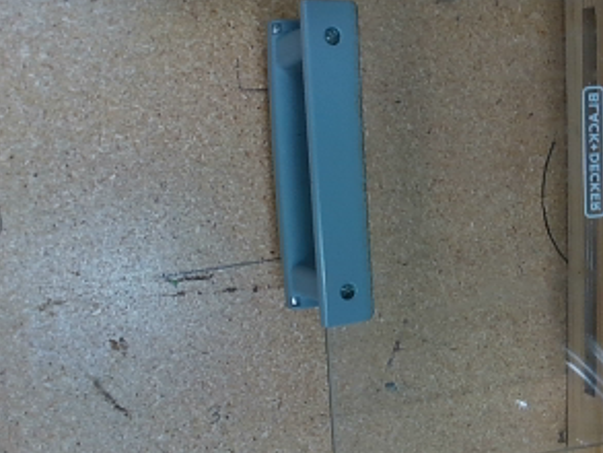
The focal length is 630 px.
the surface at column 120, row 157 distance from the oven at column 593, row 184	245 millimetres
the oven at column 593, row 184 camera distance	339 millimetres
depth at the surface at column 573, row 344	368 millimetres
